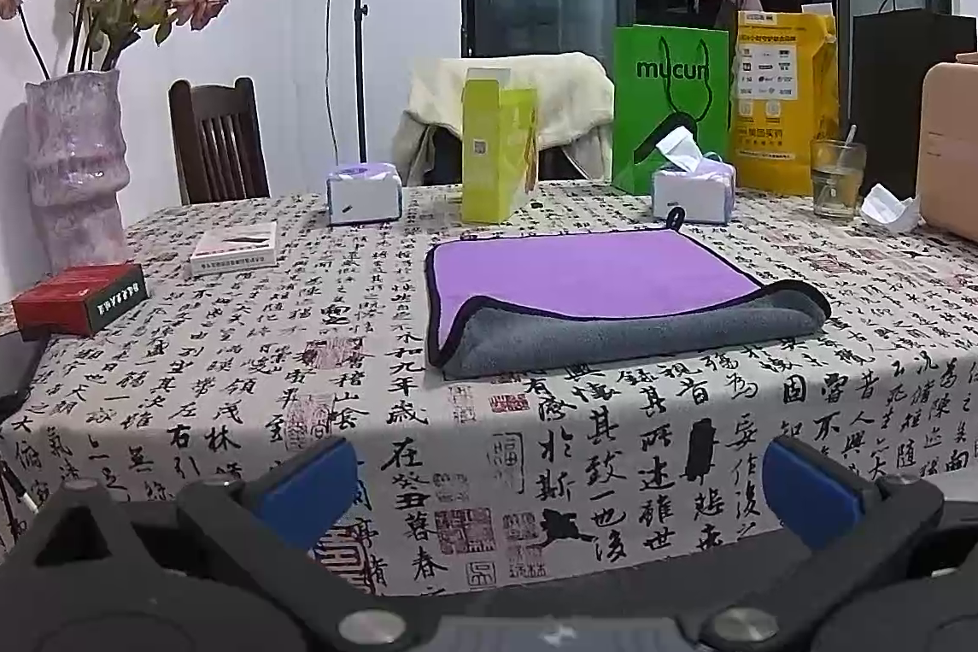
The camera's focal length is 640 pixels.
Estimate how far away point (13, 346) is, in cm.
39.2
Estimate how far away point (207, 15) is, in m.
0.61
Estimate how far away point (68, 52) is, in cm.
62.8
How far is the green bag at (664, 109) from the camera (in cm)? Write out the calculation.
True size ~ 18.7 cm
Opposite edges: (614, 109), (729, 110)
Size in the image = sqrt((729 - 614)**2 + (110 - 109)**2) = 115 px
Distance from the camera = focal length * true size / size in the image = 640 * 18.7 / 115 = 104.1 cm
